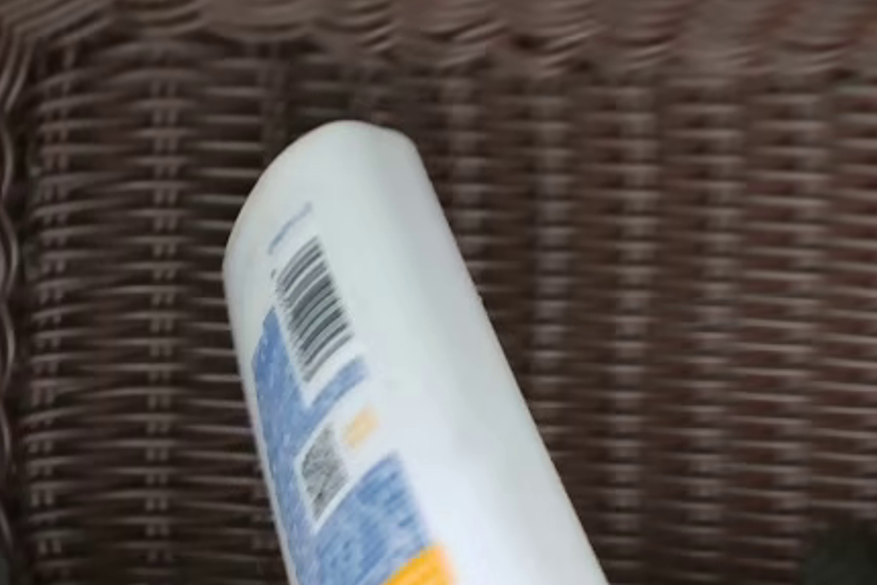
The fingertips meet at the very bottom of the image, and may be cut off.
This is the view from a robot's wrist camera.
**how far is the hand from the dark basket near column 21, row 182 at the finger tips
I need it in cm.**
17.4

